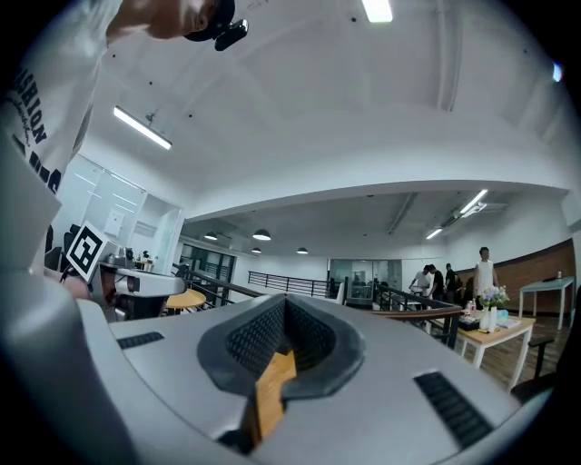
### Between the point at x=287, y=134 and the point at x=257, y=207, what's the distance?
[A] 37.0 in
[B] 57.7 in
B

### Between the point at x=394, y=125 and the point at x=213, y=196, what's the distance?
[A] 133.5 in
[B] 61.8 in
A

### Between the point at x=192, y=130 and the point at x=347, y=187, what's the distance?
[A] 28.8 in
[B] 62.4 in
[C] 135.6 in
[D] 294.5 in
C

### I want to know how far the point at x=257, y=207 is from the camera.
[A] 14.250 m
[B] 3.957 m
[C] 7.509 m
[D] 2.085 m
D

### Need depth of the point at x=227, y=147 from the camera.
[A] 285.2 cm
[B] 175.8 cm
A

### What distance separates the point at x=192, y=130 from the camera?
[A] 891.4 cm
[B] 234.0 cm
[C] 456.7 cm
B

